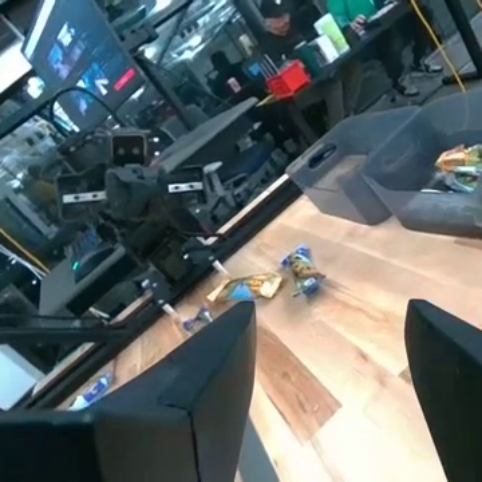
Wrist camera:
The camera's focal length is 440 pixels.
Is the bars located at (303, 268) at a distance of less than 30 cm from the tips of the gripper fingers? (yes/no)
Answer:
No.
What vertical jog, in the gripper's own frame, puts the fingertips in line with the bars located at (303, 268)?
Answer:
15.3 cm down.
